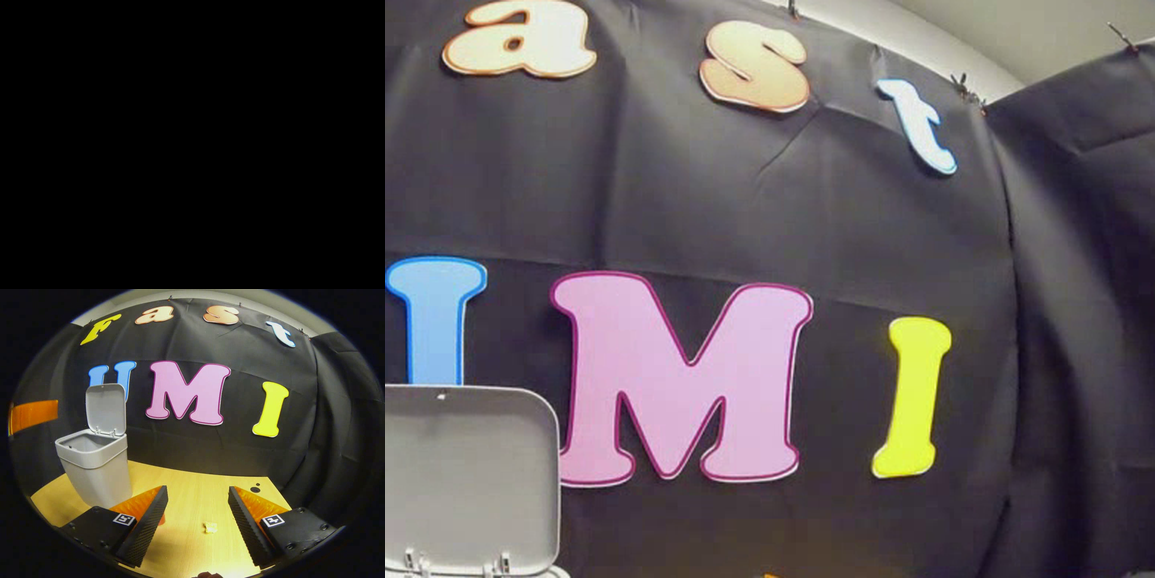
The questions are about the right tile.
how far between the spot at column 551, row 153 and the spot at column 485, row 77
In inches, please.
That's roughly 8.0 in.
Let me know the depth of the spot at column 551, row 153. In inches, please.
The spot at column 551, row 153 sits about 23.5 in away.
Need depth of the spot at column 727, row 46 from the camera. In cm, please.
It's 78.8 cm away.
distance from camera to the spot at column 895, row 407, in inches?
Somewhere near 29.5 in.
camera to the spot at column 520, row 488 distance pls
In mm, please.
Roughly 326 mm.
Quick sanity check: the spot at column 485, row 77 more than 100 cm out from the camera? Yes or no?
No.
